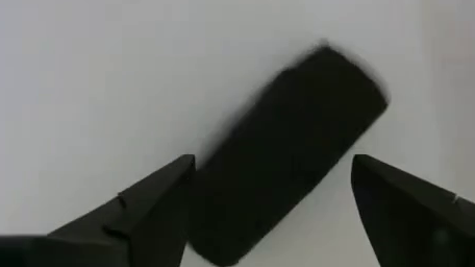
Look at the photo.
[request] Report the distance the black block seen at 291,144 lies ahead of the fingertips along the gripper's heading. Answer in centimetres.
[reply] About 4.0 centimetres along the axis.
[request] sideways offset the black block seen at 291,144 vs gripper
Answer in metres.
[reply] About 0.012 metres right, I think.
